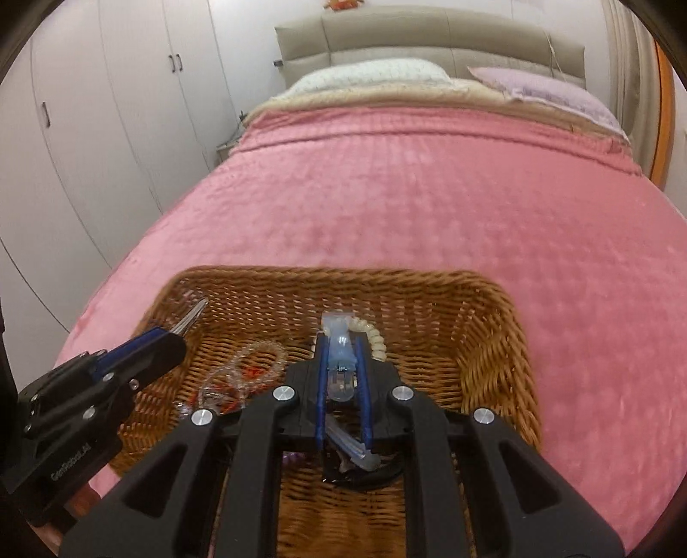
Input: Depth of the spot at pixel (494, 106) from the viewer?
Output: I'd say 66.7 centimetres.
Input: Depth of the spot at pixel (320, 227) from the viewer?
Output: I'd say 35.0 centimetres.
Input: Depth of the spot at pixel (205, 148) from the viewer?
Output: I'd say 133.2 centimetres.
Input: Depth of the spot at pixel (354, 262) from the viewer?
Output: I'd say 28.9 centimetres.
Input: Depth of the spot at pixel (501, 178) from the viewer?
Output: I'd say 40.0 centimetres.
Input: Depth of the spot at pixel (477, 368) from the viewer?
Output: I'd say 15.7 centimetres.
